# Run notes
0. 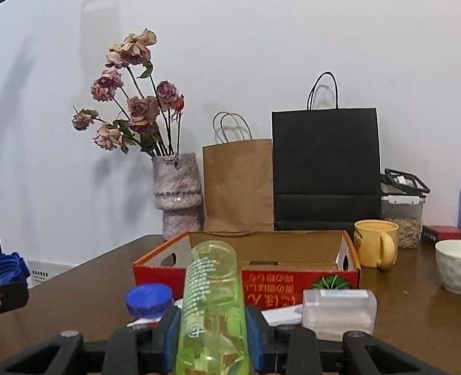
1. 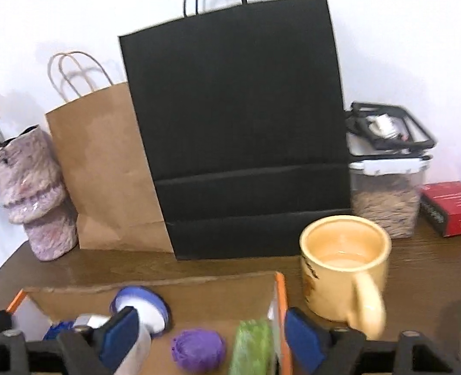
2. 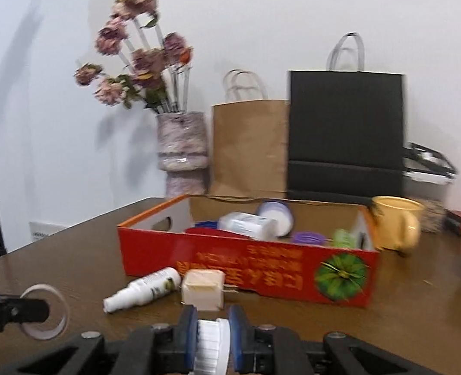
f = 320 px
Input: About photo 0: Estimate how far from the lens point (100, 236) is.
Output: It's about 43.6 in away.
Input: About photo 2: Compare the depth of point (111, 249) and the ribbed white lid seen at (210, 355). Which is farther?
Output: Point (111, 249) is farther.
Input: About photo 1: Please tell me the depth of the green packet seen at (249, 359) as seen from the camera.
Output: That's 10.0 in.
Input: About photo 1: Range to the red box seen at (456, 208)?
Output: 14.8 in from the camera.
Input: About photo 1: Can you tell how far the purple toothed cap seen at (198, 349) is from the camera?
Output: Maybe 11.0 in.
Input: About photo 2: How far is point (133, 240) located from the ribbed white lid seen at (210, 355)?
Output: My estimate is 12.4 in.
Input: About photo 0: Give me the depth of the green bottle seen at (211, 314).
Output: Close to 4.7 in.
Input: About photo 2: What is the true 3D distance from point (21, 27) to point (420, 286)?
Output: The distance is about 65.8 in.
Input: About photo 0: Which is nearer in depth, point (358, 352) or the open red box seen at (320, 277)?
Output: Closer: point (358, 352)
